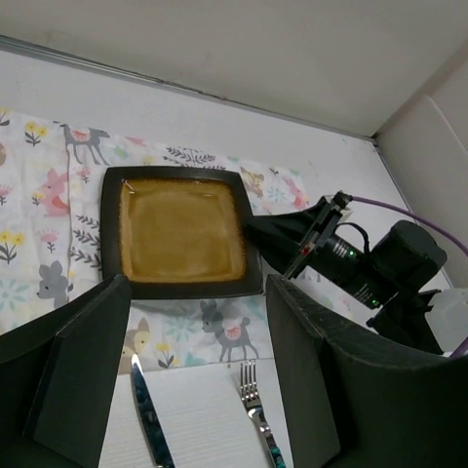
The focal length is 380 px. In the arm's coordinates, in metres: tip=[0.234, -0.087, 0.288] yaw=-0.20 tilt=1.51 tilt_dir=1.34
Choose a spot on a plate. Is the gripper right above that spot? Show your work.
Plate: pixel (172, 219)
Going straight down, the gripper lands at: (75, 411)
Gap right in the picture ≈ 0.079 m
Gap up in the picture ≈ 0.250 m
Picture right, in the arm's axes = (cos(yaw), sin(yaw)) = (cos(-0.20), sin(-0.20)) = (0.980, -0.199)
Picture up, in the arm's axes = (-sin(yaw), cos(yaw)) = (0.199, 0.980)
Move = gap right · picture right + gap up · picture up = 0.079 · (0.980, -0.199) + 0.250 · (0.199, 0.980) = (0.127, 0.229) m
Goal = tip + move = (0.234, -0.087) + (0.127, 0.229) = (0.361, 0.142) m
Length of the move = √(0.127² + 0.229²) = 0.262 m
Lined up (within 0.02 m)? 0.262 ≥ 0.02, so no
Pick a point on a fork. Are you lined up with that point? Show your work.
Fork: pixel (250, 394)
Going straight down, the gripper lands at: (75, 411)
Gap right in the picture ≈ 0.196 m
Gap up in the picture ≈ 0.037 m
Picture right, in the arm's axes = (cos(yaw), sin(yaw)) = (cos(-0.20), sin(-0.20)) = (0.980, -0.199)
Picture up, in the arm's axes = (-sin(yaw), cos(yaw)) = (0.199, 0.980)
Move = gap right · picture right + gap up · picture up = 0.196 · (0.980, -0.199) + 0.037 · (0.199, 0.980) = (0.199, -0.003) m
Goal = tip + move = (0.234, -0.087) + (0.199, -0.003) = (0.433, -0.090) m
Length of the move = √(0.199² + (-0.003)²) = 0.199 m
Lined up (within 0.02 m)? 0.199 ≥ 0.02, so no
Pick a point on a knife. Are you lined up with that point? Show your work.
Knife: pixel (152, 428)
Going straight down, the gripper lands at: (75, 411)
Gap right in the picture ≈ 0.076 m
Gap up in the picture ≈ -0.009 m
Picture right, in the arm's axes = (cos(yaw), sin(yaw)) = (cos(-0.20), sin(-0.20)) = (0.980, -0.199)
Picture up, in the arm's axes = (-sin(yaw), cos(yaw)) = (0.199, 0.980)
Move = gap right · picture right + gap up · picture up = 0.076 · (0.980, -0.199) + (-0.009) · (0.199, 0.980) = (0.073, -0.024) m
Goal = tip + move = (0.234, -0.087) + (0.073, -0.024) = (0.307, -0.111) m
Length of the move = √(0.073² + (-0.024)²) = 0.077 m
Lined up (within 0.02 m)? 0.077 ≥ 0.02, so no
